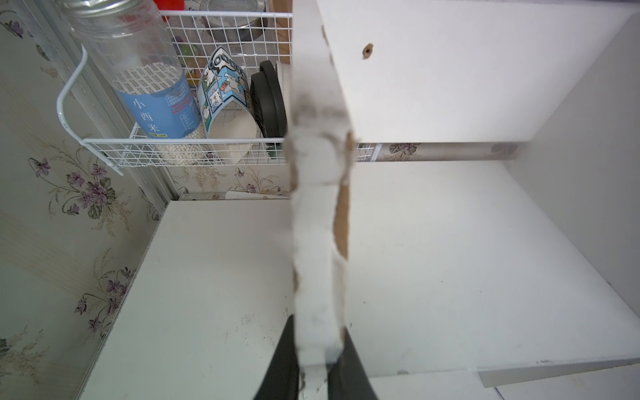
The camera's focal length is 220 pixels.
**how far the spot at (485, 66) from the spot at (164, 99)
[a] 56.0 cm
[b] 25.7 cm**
[b]

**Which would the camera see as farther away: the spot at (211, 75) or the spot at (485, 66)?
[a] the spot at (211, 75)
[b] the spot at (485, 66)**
[a]

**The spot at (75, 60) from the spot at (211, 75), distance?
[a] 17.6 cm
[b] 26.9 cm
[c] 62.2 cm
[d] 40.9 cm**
[b]

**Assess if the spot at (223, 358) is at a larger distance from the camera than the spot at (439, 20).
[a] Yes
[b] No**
[a]

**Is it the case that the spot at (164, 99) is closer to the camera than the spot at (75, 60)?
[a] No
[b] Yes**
[b]

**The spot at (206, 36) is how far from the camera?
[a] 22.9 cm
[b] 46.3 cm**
[a]

